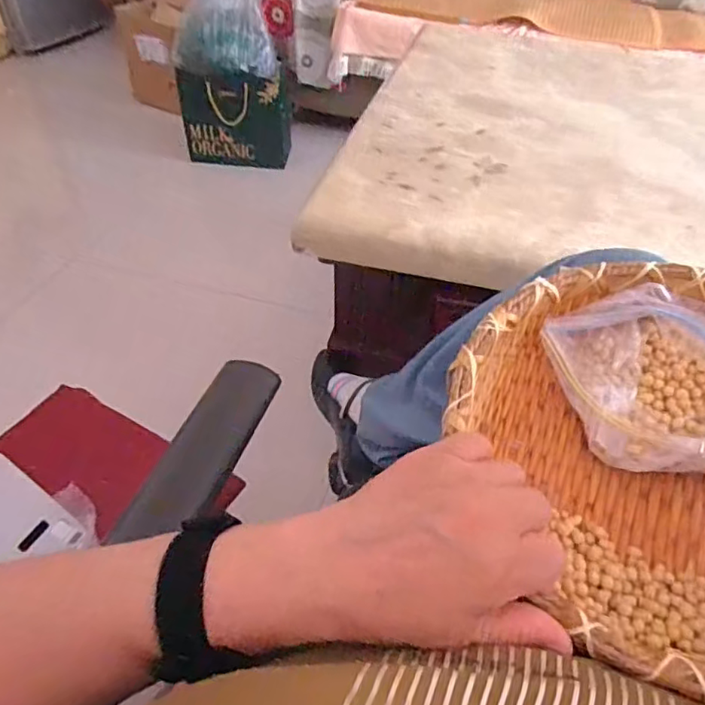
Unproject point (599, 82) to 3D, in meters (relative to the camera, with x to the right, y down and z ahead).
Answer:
(0.456, -0.495, 1.028)

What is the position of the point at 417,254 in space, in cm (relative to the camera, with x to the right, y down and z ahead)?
(7.8, -11.2, 65.7)

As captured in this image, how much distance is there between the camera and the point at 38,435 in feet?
2.256

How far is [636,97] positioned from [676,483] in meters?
0.911

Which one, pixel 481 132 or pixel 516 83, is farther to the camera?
pixel 516 83

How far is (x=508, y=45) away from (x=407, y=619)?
1.239 metres

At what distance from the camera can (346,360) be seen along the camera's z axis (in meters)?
0.783

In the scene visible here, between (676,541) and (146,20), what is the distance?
197.6 cm

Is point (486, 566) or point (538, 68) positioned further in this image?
point (538, 68)

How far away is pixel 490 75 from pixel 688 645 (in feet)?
3.315

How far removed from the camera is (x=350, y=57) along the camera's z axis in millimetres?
1633

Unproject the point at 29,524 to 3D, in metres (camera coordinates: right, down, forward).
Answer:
(-0.285, 0.154, 0.527)

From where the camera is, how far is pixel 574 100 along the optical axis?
0.970 metres

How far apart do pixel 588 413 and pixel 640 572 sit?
0.302 feet

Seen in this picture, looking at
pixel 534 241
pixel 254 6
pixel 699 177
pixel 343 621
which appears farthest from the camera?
pixel 254 6

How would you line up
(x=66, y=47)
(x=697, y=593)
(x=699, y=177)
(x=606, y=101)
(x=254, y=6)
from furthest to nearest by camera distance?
(x=66, y=47), (x=254, y=6), (x=606, y=101), (x=699, y=177), (x=697, y=593)

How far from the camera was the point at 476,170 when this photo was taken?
0.747 metres

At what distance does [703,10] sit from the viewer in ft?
5.657

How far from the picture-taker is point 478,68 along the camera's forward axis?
104.5 centimetres

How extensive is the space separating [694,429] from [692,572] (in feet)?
0.261

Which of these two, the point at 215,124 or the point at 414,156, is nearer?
the point at 414,156

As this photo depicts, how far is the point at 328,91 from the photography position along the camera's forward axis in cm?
172.6

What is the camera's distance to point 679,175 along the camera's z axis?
0.758 metres
